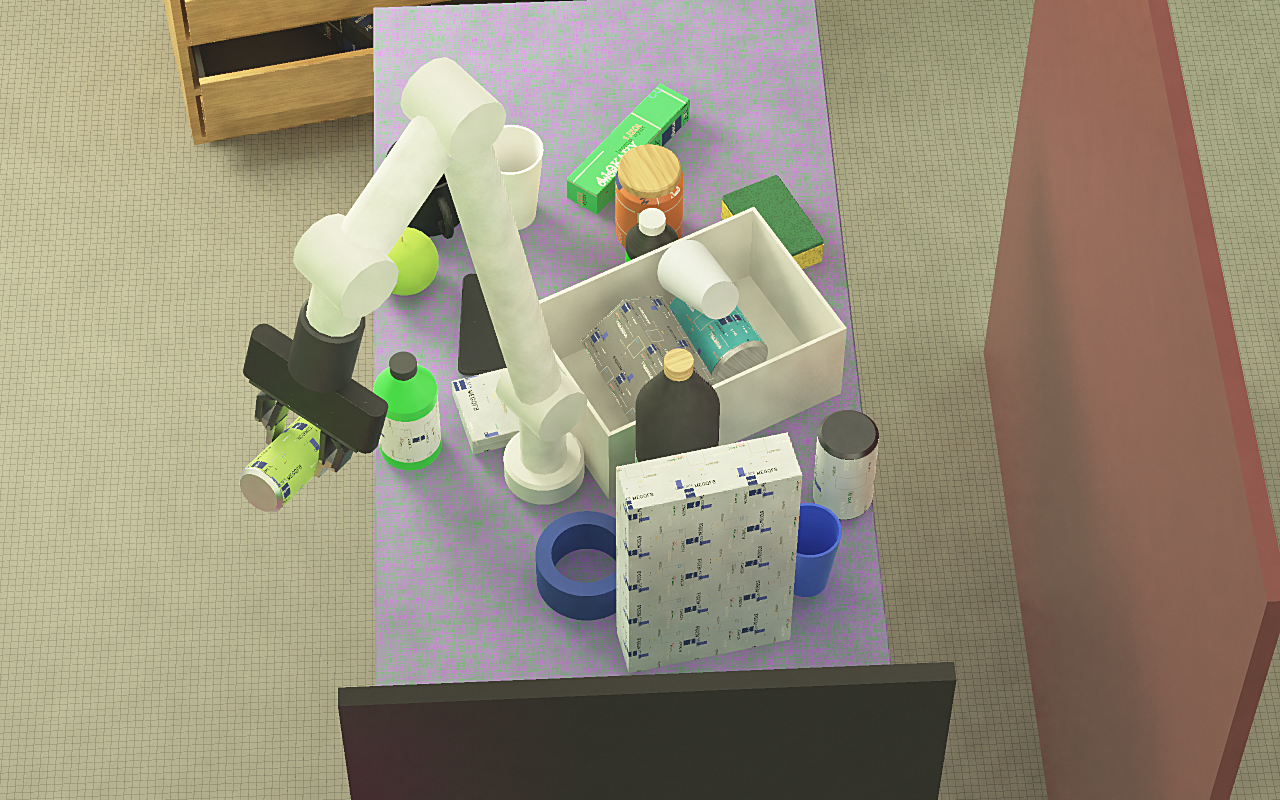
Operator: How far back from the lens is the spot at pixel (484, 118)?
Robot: Around 9.7 feet.
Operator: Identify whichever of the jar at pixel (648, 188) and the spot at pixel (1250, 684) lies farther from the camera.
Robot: That's the jar at pixel (648, 188).
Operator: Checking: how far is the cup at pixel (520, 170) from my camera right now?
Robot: Close to 12.4 feet.
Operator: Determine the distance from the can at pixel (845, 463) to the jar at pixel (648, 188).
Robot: My estimate is 1.4 feet.
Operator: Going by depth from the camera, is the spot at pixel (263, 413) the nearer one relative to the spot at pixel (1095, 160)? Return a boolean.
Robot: true
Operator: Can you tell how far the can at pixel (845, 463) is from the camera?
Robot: Looks like 11.3 feet.
